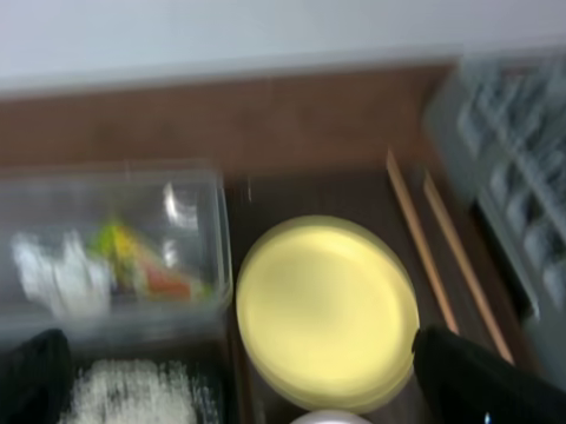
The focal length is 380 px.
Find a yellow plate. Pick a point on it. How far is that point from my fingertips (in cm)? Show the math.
Where the fingertips would meet: at (235, 348), depth ≈ 9.5 cm
Yellow plate: at (327, 307), depth ≈ 40.5 cm
Ahead = object depth − fingertip depth = 40.5 − 9.5 = 31.0 cm
Right of the fingertips ≈ 9.3 cm
Down from the fingertips ≈ 6.7 cm
Distance = √(ahead² + right² + down²) = √(31.0² + 9.3² + 6.7²) = 33.1 cm
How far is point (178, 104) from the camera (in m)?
0.551
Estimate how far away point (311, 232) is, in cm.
43.5
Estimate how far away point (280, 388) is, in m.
0.362
